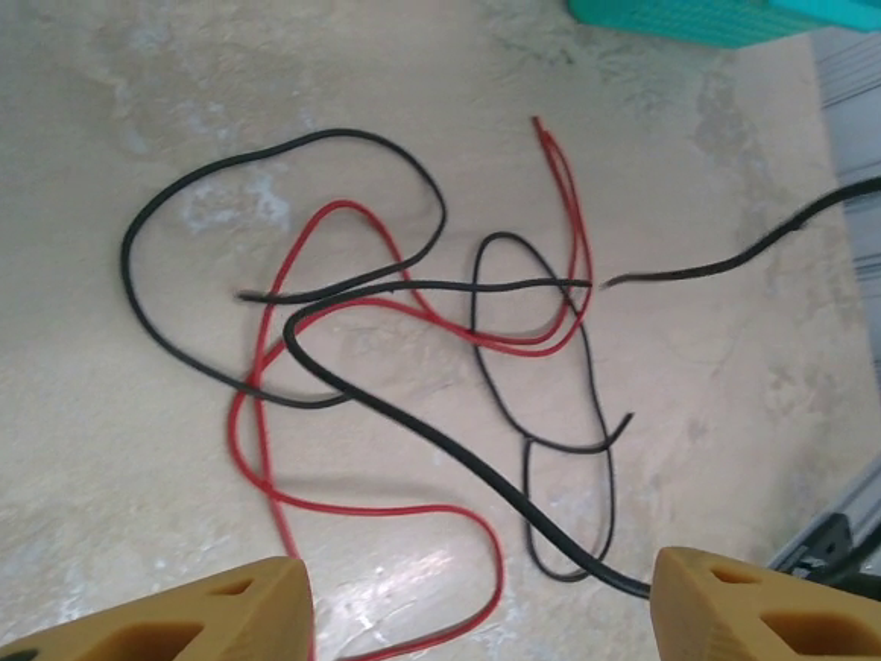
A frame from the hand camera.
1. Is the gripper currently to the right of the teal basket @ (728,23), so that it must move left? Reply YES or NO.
NO
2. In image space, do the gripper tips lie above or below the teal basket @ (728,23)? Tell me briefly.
The gripper tips appear below the teal basket @ (728,23) in the photo.
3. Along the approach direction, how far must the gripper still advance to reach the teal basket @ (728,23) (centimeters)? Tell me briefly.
That'd be 36.9 cm.
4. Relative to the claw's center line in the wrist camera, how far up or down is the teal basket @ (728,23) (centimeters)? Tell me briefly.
Moving 10.2 cm up aligns it.
